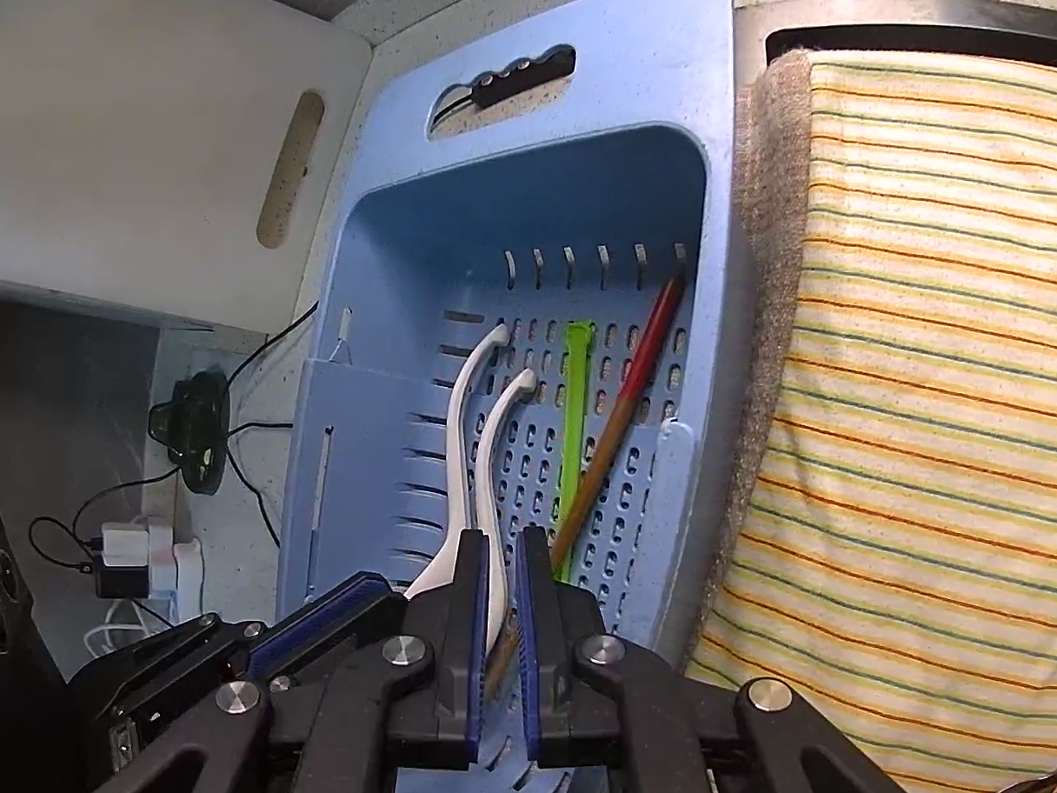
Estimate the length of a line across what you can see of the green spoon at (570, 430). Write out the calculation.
Physical size ~ 7.9 cm
Endpoints: (563, 511), (580, 321)
Apparent size = sqrt((580 - 563)**2 + (511 - 321)**2) = 191 px
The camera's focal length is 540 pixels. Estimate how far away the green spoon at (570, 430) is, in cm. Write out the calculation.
Depth = focal length * physical size / apparent size = 540 * 7.9 / 191 = 22.3 cm
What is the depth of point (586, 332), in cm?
22.0
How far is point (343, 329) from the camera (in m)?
0.235
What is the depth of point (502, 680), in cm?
22.3
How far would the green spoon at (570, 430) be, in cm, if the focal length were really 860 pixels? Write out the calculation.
Depth = focal length * physical size / apparent size = 860 * 7.9 / 191 = 35.6 cm
